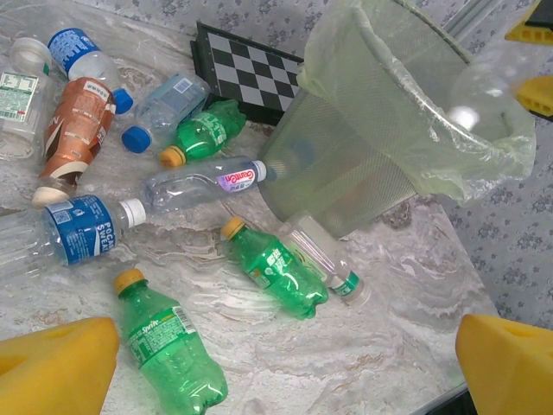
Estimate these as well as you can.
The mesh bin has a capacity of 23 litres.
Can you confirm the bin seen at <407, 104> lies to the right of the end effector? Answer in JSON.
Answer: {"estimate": true}
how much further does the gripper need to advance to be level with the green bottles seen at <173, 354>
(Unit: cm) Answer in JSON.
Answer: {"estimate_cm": 15.1}
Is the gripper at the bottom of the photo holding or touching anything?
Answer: No, it looks empty.
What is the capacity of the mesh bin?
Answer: The mesh bin has a capacity of 23 litres.
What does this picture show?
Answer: Several plastic bottles lie on a marbled surface beside a lined mesh bin and a black-and-white checkered board, with yellow gripper fingers at the photo's edges.
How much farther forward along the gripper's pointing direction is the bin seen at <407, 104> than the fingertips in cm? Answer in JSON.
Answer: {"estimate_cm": 26.7}
